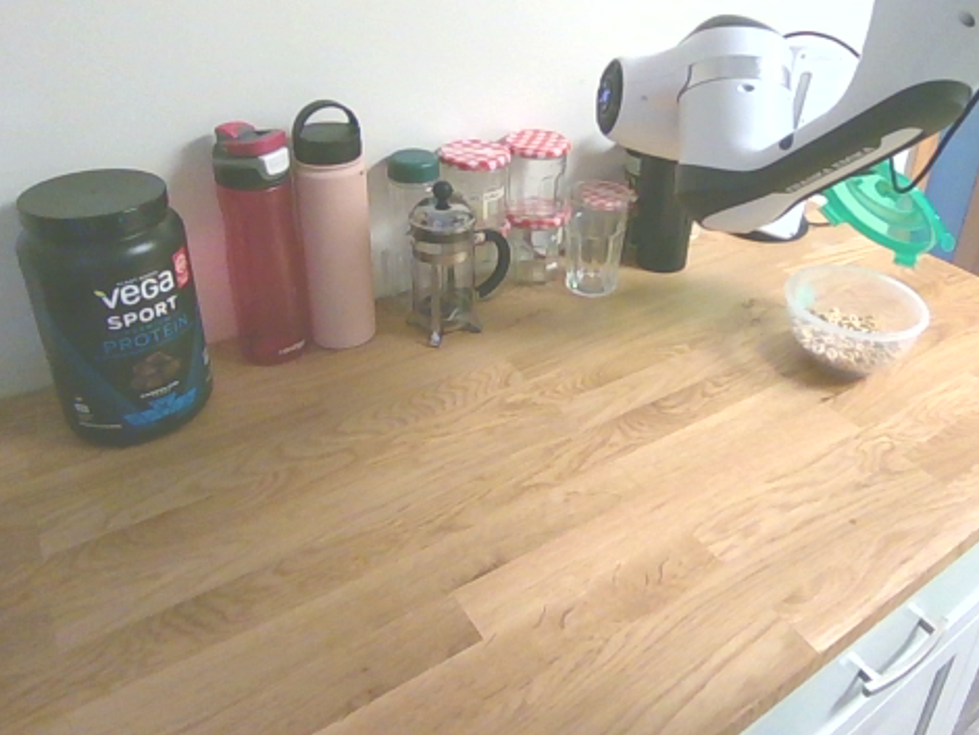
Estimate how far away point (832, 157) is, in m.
0.57
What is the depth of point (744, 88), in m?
0.65
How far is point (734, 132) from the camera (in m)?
0.65
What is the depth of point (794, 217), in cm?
85.6
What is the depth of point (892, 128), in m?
0.53
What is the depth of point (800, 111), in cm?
82.2
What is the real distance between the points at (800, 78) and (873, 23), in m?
0.29
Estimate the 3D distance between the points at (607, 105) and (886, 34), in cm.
28.1
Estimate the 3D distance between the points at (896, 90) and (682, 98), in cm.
21.2
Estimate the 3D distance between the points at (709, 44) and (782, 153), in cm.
12.6
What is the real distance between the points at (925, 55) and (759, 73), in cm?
17.3
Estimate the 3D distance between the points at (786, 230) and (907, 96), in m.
0.35
